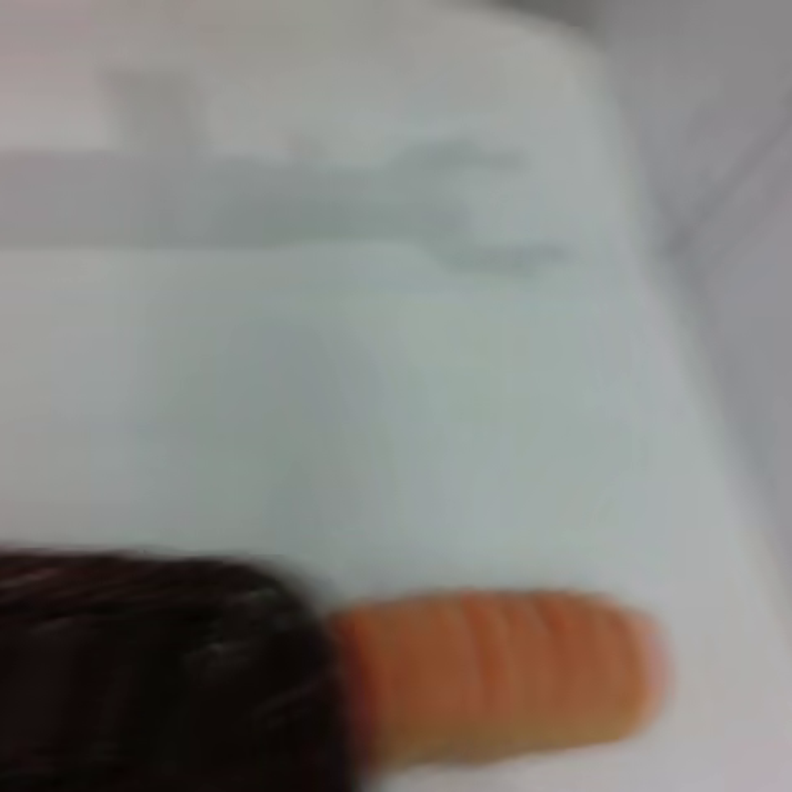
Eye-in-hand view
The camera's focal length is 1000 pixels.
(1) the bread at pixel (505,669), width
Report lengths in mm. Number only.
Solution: 59
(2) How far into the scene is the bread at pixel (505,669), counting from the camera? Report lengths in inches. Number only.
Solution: 13.8
